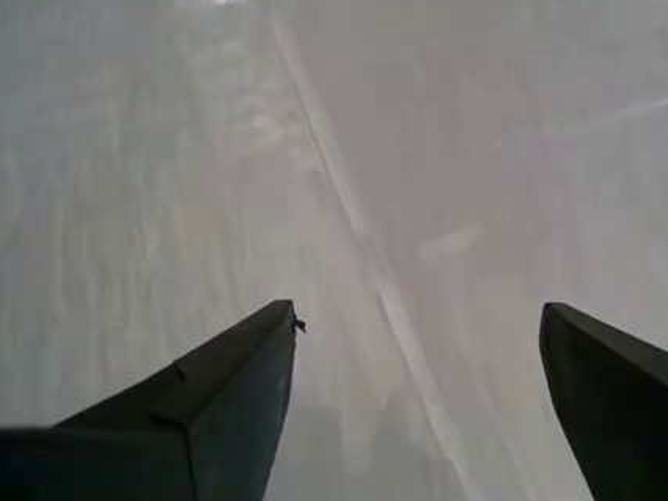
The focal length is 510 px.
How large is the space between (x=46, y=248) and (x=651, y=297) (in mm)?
238

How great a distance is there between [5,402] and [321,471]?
106mm

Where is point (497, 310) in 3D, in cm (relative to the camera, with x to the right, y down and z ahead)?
(6.4, 2.3, 19.7)

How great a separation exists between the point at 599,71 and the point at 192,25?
7.73 inches

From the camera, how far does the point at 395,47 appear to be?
238 millimetres

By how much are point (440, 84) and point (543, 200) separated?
71 mm

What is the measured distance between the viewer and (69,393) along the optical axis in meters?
0.18

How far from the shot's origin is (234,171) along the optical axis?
21.0 centimetres

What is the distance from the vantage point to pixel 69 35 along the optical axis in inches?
8.96

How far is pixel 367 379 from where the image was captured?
0.608 feet

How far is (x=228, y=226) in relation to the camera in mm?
202

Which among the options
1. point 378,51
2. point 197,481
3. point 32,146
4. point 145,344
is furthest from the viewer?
point 378,51

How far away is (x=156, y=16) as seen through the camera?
23.4 centimetres

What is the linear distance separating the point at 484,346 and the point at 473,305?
16 mm

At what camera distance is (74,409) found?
0.579ft

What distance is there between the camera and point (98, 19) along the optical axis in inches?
9.11

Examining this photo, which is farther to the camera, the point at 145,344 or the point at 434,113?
the point at 434,113

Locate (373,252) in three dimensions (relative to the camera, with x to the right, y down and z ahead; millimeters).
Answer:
(16, 1, 202)

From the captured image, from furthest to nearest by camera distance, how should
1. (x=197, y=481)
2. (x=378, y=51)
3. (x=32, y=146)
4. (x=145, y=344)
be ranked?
(x=378, y=51), (x=32, y=146), (x=145, y=344), (x=197, y=481)

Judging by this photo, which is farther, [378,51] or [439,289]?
[378,51]

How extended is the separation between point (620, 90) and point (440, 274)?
0.14 metres

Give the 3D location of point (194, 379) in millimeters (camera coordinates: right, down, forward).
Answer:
(-19, 17, 71)
